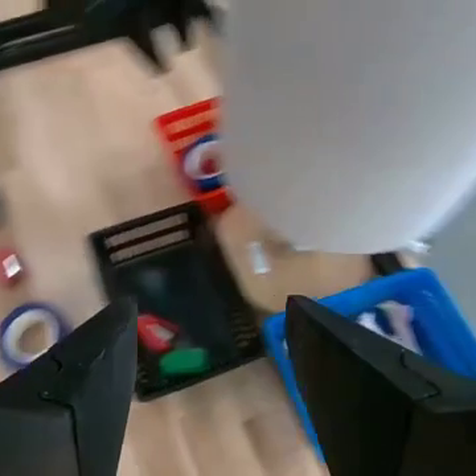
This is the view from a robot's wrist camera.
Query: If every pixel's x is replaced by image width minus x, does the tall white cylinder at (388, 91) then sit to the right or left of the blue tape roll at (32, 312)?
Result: left
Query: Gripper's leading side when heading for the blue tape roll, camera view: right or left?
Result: left
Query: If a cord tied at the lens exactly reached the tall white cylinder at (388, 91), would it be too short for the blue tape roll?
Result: yes
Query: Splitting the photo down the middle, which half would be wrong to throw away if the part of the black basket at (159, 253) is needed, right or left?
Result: left
